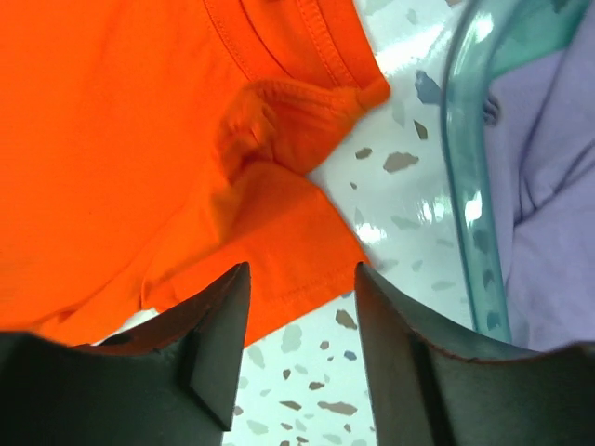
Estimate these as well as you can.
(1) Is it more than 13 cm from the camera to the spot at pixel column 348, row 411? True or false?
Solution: True
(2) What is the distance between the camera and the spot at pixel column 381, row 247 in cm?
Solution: 24.4
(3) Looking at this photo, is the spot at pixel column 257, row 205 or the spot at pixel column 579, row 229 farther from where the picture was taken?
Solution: spot at pixel column 257, row 205
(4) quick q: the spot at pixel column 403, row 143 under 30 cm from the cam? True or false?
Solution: True
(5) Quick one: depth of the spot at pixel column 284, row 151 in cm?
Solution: 22.9
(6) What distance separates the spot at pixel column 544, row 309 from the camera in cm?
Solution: 21.3
